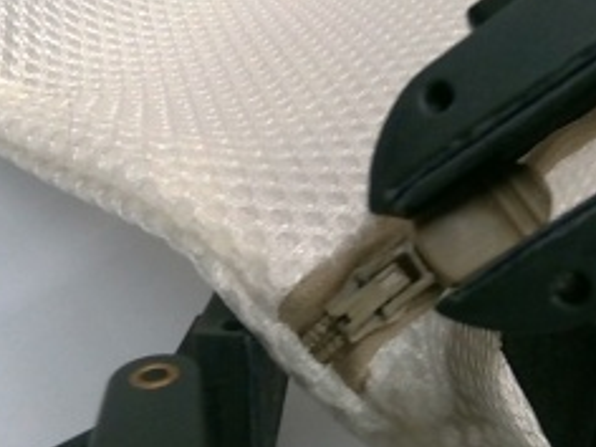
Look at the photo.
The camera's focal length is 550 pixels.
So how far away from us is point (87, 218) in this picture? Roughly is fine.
roughly 12 centimetres

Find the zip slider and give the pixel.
(375, 294)

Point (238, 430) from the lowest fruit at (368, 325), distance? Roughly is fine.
This photo doesn't show any lowest fruit.

